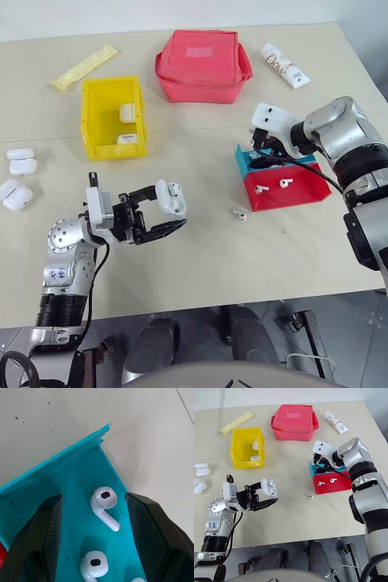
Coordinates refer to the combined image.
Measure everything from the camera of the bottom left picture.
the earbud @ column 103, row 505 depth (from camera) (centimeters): 11
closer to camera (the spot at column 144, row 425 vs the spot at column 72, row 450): spot at column 72, row 450
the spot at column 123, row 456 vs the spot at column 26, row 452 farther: spot at column 123, row 456
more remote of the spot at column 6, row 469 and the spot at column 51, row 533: spot at column 6, row 469
